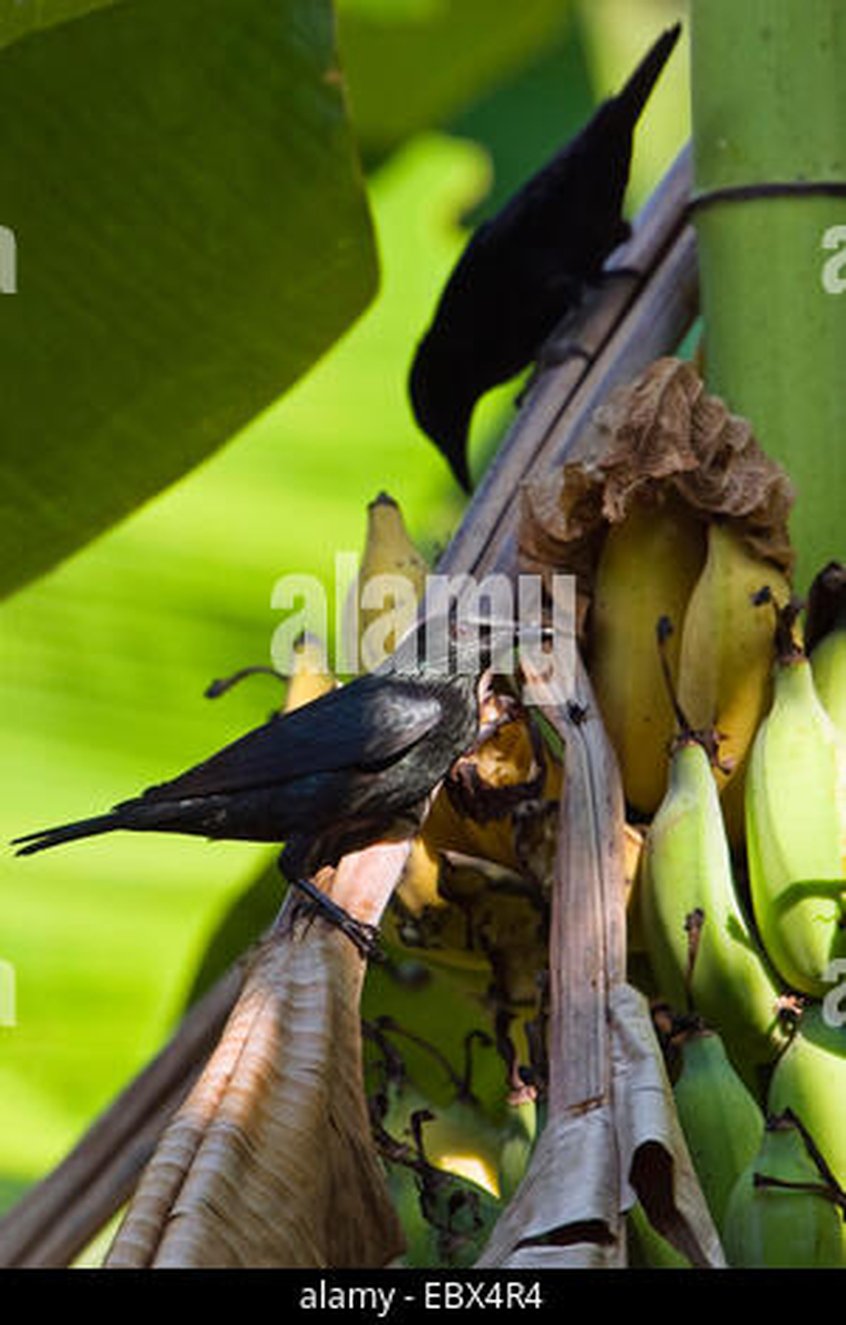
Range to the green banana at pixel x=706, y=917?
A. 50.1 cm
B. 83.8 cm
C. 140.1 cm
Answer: B
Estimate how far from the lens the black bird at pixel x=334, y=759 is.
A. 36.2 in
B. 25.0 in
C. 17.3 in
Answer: A
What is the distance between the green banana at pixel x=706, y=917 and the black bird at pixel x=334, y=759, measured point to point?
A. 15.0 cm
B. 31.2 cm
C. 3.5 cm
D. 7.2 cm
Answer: A
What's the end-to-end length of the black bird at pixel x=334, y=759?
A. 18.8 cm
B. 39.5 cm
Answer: A
